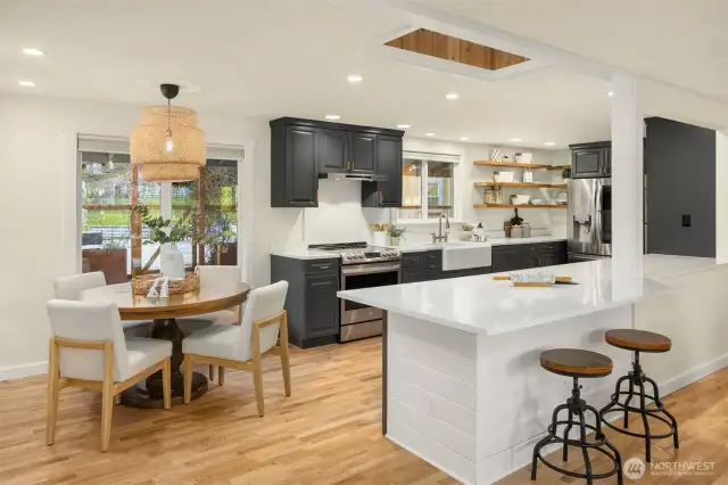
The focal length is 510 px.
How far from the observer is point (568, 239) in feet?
24.9

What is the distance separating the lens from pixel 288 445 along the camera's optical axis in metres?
3.02

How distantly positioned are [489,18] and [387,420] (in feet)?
7.59

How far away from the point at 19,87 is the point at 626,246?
4611mm

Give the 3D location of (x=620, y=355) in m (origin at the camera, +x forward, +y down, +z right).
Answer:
(3.39, 0.75, 1.70)

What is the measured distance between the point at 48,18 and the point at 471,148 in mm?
5696

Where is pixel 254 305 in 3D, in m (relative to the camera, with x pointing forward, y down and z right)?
(3.47, 0.43, -0.75)

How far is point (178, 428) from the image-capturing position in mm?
3268

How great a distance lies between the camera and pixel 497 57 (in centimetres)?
358

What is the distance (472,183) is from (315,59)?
450 centimetres

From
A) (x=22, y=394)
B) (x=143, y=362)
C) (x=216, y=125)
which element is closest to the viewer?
(x=143, y=362)

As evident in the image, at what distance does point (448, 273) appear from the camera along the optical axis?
628 cm

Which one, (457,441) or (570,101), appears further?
(570,101)

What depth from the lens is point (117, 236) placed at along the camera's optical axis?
4.93m

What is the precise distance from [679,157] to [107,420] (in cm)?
593

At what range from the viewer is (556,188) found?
26.7 feet

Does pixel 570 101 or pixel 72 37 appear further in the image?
pixel 570 101

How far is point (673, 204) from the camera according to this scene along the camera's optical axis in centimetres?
562

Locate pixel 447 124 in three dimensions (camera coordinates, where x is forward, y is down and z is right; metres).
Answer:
(5.75, -1.33, 0.94)

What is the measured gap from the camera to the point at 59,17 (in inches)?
101

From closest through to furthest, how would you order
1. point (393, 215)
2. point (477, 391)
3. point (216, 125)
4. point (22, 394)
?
point (477, 391), point (22, 394), point (216, 125), point (393, 215)

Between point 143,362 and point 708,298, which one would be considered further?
point 708,298

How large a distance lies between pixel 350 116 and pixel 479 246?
8.16 ft
